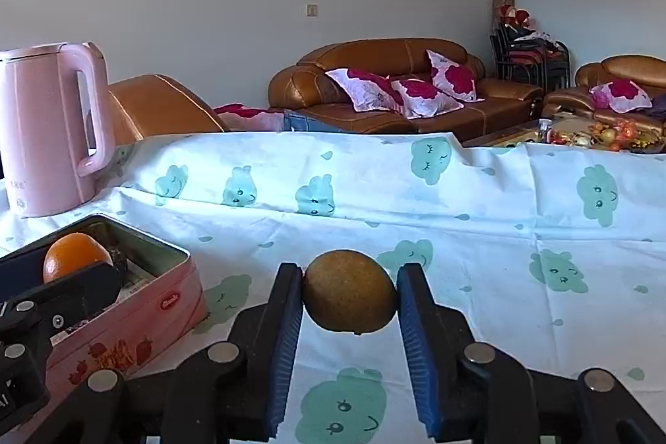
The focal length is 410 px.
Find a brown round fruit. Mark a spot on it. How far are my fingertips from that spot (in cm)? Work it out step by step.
Where the fingertips would meet: pixel (349, 281), depth ≈ 12.9 cm
Brown round fruit: pixel (347, 291), depth ≈ 11.1 cm
Forward = object depth − fingertip depth = 11.1 − 12.9 = -1.8 cm
Right of the fingertips ≈ -0.1 cm
Down from the fingertips ≈ -0.2 cm
Total distance = √(forward² + right² + down²) = √((-1.8)² + (-0.1)² + (-0.2)²) = 1.8 cm
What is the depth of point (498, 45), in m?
3.739
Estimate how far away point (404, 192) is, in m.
0.395
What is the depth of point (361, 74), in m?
2.469
